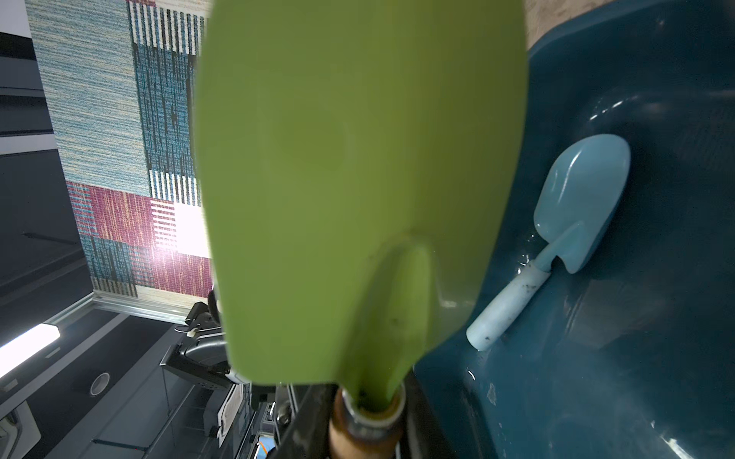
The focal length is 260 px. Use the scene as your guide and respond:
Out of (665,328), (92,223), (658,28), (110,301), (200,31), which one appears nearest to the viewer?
(658,28)

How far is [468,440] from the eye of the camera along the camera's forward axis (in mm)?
273

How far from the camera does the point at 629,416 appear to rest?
146 mm

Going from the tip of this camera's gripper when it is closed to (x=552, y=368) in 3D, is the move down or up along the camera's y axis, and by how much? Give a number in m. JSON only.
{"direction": "down", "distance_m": 0.052}

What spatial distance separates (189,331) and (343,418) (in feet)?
1.258

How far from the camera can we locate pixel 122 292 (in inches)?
31.14

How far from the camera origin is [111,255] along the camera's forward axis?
74.8 centimetres

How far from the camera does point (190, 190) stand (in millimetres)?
669

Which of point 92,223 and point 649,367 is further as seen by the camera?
point 92,223

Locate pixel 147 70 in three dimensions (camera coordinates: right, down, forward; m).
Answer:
(-0.483, -0.327, 0.575)

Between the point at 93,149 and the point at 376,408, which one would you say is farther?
the point at 93,149

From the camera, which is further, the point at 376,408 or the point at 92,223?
the point at 92,223

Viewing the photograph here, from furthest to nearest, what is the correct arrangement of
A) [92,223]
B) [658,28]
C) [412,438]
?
[92,223], [658,28], [412,438]

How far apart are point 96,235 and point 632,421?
1078 millimetres

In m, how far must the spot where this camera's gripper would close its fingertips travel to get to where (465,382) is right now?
0.276

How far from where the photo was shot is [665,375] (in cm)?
13.3

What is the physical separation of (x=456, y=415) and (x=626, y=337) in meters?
0.201

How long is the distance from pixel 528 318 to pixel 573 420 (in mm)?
75

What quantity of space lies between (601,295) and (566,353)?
0.050m

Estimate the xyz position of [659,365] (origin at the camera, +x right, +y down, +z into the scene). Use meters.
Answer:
(0.157, 0.068, 0.136)

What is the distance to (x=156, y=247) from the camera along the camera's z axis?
730 millimetres

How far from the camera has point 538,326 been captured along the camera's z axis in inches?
8.76

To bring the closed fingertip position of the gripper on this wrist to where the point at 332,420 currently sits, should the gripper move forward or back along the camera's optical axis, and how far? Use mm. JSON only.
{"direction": "back", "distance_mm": 25}

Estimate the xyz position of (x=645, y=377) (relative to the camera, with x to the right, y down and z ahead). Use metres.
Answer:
(0.156, 0.077, 0.141)

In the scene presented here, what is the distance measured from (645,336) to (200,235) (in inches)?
32.80

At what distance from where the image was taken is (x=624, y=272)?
0.159 m

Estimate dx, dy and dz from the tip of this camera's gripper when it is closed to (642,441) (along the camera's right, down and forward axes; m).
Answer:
(0.149, 0.057, 0.043)
